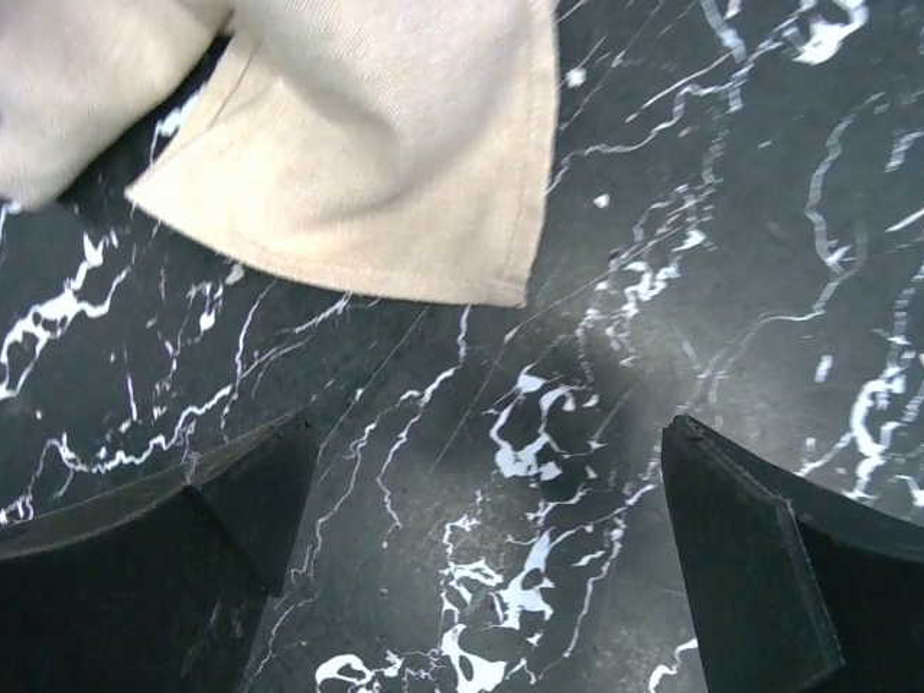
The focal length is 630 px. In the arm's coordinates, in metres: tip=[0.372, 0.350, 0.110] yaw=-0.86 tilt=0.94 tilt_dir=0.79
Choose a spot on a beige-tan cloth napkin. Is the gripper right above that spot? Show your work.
Beige-tan cloth napkin: at (351, 169)
Where the gripper would land: (519, 414)
Error right in the image ≈ -0.058 m
Error up in the image ≈ 0.088 m
Image right, in the arm's axes = (cos(yaw), sin(yaw)) = (cos(-0.86), sin(-0.86)) = (0.652, -0.758)
Image up, in the arm's axes = (-sin(yaw), cos(yaw)) = (0.758, 0.652)
Move = error right × image right + error up × image up = -0.058 × (0.652, -0.758) + 0.088 × (0.758, 0.652) = (0.029, 0.101) m
New position = tip + move = (0.372, 0.350) + (0.029, 0.101) = (0.401, 0.451) m
Distance to move = √(0.029² + 0.101²) = 0.105 m
Lined up (within 0.02 m)? 0.105 ≥ 0.02, so no
